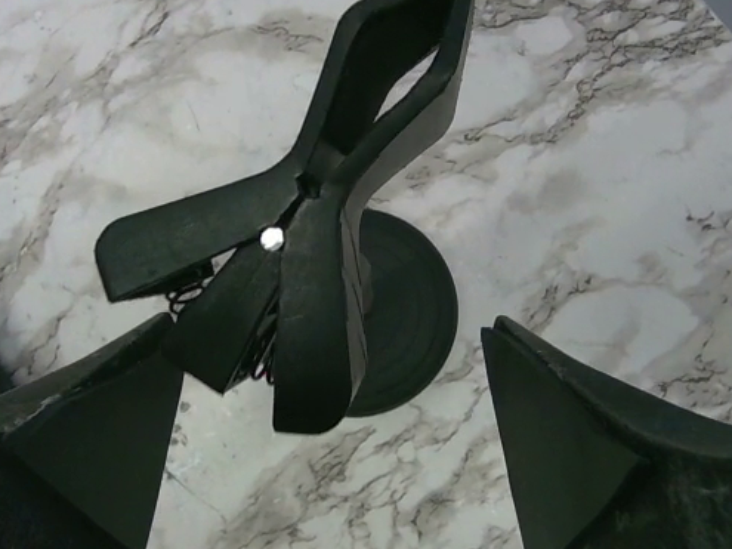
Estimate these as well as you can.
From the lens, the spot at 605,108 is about 12.8 inches away.
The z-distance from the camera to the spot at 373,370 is 11.7 inches.
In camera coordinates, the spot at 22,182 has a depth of 12.9 inches.
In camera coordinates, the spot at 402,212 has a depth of 12.6 inches.
